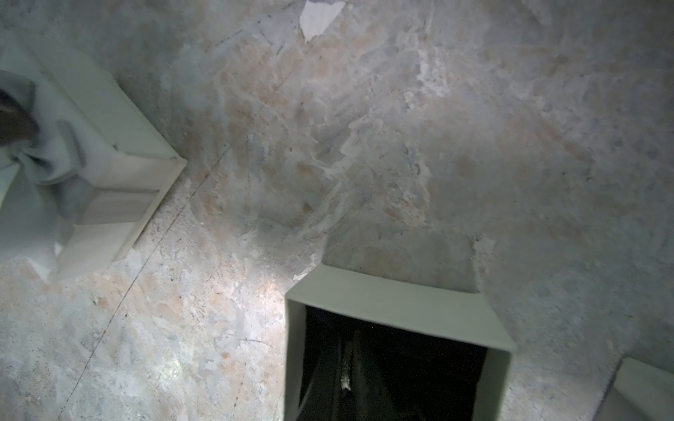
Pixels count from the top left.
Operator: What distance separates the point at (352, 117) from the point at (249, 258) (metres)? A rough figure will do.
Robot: 0.08 metres
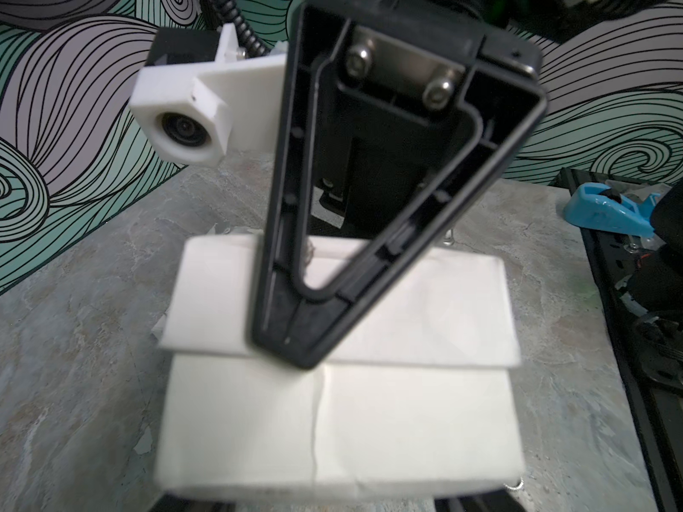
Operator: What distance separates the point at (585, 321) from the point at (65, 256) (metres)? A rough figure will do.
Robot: 0.69 metres
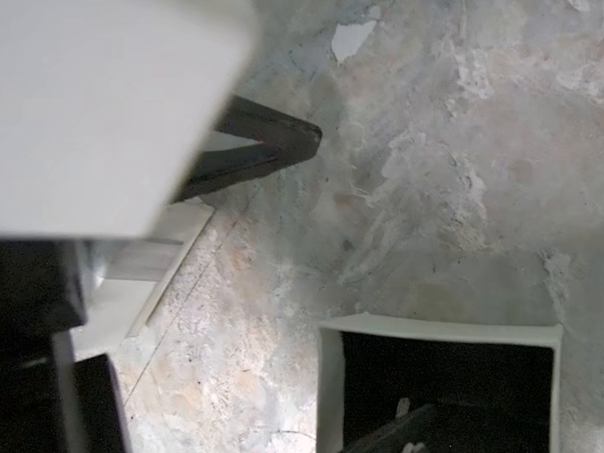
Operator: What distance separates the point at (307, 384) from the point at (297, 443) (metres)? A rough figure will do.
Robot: 0.02 metres
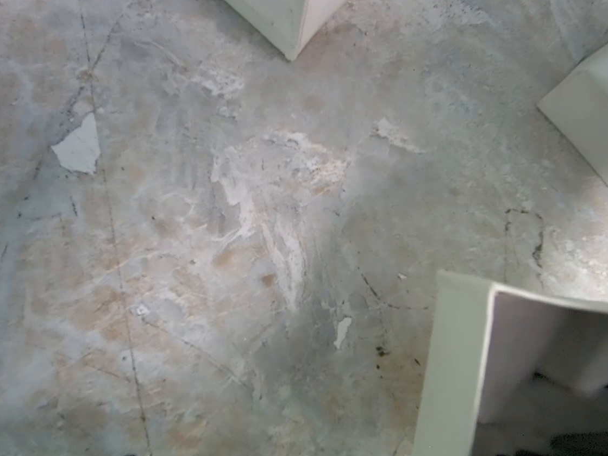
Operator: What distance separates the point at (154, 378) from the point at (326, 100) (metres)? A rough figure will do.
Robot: 0.12 metres
